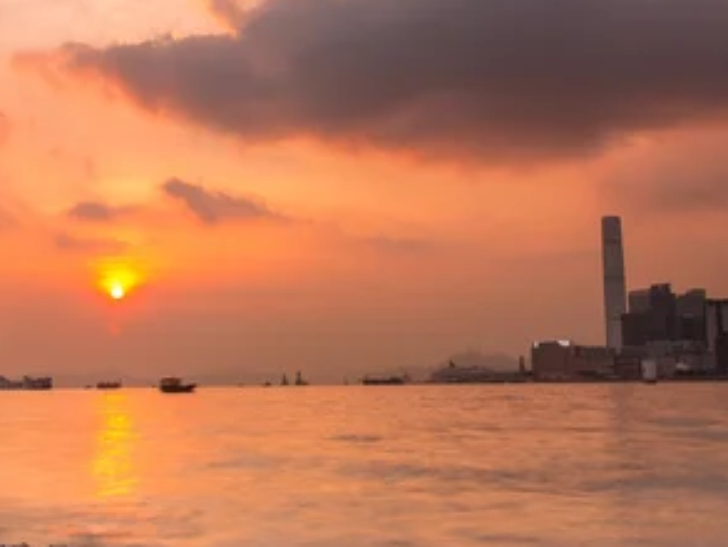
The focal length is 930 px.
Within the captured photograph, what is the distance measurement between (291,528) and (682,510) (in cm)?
1030

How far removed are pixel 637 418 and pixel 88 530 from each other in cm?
5928

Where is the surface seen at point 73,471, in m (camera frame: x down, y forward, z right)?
(7.71, 36.61, -11.36)

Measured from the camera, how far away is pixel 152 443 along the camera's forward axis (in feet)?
174

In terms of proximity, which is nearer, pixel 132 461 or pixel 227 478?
pixel 227 478

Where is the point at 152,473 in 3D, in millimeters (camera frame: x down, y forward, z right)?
(7482, 35130, -7912)

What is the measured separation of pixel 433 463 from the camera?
121 ft

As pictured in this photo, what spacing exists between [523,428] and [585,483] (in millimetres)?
31104

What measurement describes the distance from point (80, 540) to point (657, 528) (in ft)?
42.3

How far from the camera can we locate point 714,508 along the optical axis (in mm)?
24966

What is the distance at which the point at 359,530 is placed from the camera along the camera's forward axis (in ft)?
69.1

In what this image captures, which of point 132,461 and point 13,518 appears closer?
point 13,518

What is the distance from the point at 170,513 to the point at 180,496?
3748 mm

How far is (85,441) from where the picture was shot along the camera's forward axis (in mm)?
56110

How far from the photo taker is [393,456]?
40684mm

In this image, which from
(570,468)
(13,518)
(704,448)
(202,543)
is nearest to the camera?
(202,543)

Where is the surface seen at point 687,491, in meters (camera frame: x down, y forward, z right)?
(6.57, 28.57, 9.76)

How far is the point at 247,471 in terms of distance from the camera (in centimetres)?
3541

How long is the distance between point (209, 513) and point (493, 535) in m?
8.00

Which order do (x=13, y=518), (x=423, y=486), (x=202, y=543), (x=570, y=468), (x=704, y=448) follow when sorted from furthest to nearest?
(x=704, y=448) > (x=570, y=468) > (x=423, y=486) > (x=13, y=518) > (x=202, y=543)

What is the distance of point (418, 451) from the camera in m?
43.4

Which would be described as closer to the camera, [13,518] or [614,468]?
[13,518]

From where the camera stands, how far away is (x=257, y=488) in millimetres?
29725
